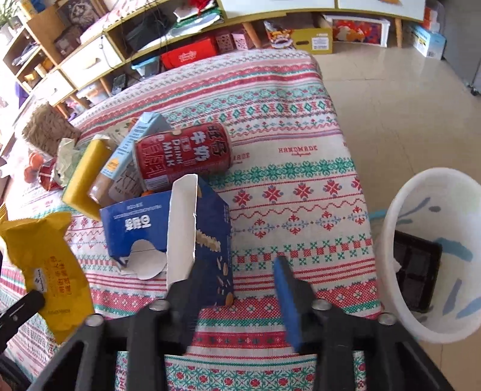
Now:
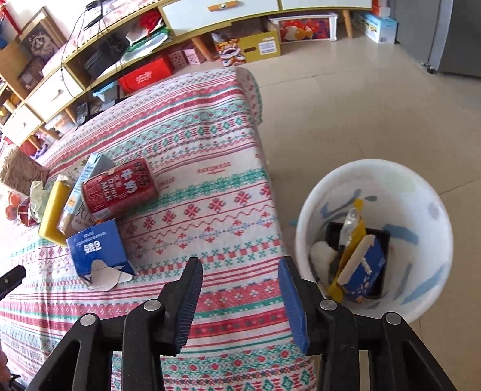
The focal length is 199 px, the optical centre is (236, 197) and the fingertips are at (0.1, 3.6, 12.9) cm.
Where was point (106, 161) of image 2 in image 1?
[164, 122]
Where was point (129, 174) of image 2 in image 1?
[201, 137]
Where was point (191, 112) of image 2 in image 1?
[266, 87]
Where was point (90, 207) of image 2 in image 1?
[143, 171]
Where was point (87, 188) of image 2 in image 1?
[143, 146]
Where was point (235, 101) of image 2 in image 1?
[314, 84]
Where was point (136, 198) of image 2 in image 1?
[204, 169]
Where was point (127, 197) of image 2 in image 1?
[194, 166]
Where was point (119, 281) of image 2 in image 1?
[164, 269]
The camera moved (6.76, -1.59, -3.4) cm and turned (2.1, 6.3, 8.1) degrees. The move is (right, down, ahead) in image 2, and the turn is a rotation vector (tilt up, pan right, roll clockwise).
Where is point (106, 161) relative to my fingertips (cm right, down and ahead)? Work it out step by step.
In image 1: (164, 122)
Lens distortion: too large to triangulate
Estimated depth: about 24.7 cm
Right of the camera: about -19.2 cm
Down from the camera: about -5.3 cm
From the fingertips = (right, down, depth) - fingertips = (-19.2, -5.3, 24.7) - (0.1, 3.6, 12.9) = (-19.3, -8.9, 11.8) cm
Between the fingers? no
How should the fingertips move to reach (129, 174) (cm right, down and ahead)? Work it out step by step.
In image 1: (201, 137)
Lens distortion: too large to triangulate
Estimated depth: about 21.3 cm
Right of the camera: about -12.9 cm
Down from the camera: about -2.7 cm
From the fingertips = (right, down, depth) - fingertips = (-12.9, -2.7, 21.3) - (0.1, 3.6, 12.9) = (-13.0, -6.3, 8.4) cm
Between the fingers? no
